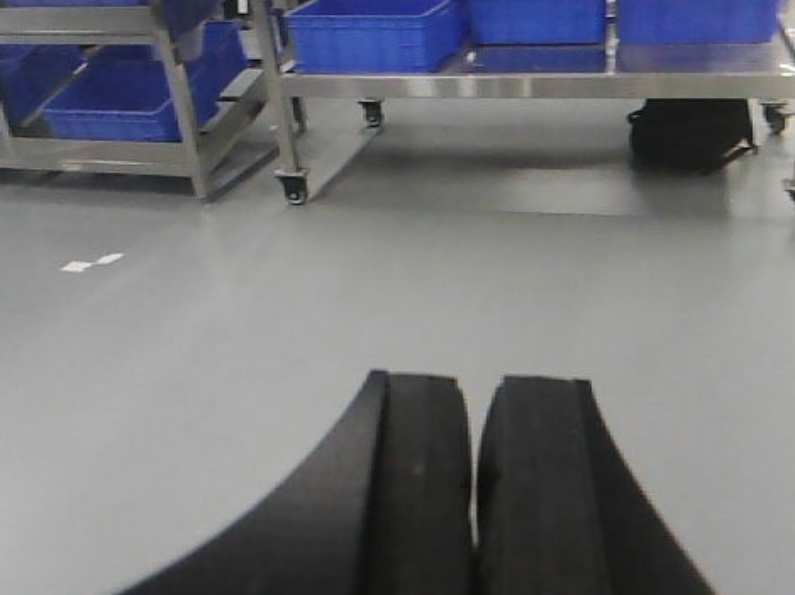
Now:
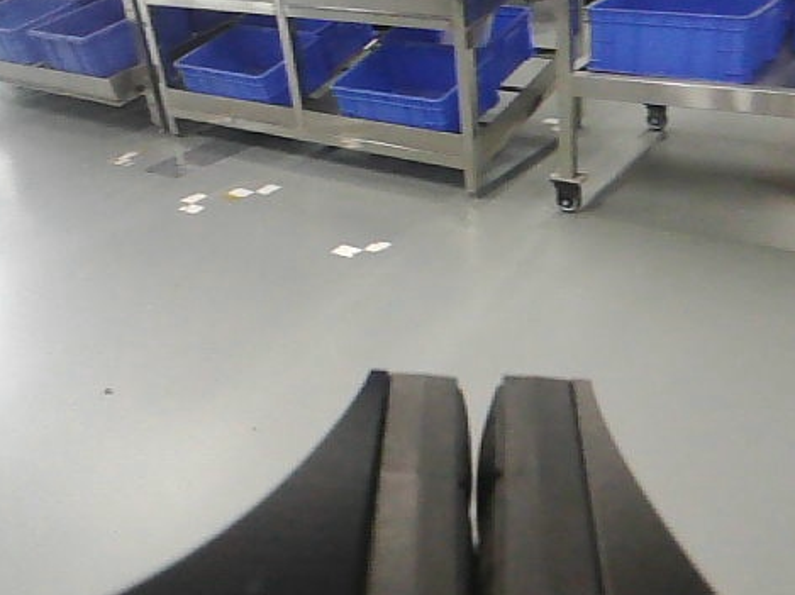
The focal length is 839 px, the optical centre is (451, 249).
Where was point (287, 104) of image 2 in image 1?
out of view
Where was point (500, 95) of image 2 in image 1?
[220, 106]
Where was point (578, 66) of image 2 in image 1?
[285, 70]
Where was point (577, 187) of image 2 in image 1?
[301, 180]
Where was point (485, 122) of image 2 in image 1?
[206, 132]
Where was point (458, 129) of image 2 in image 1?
[178, 138]
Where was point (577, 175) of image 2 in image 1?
[300, 169]
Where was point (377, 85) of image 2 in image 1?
[89, 104]
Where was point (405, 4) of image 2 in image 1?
[107, 22]
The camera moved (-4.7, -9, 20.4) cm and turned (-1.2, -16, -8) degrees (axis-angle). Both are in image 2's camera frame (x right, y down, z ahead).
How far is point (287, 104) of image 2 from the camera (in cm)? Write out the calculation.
Match in image 1: out of view, so can't triangulate
Depth ≈ 265.8 cm
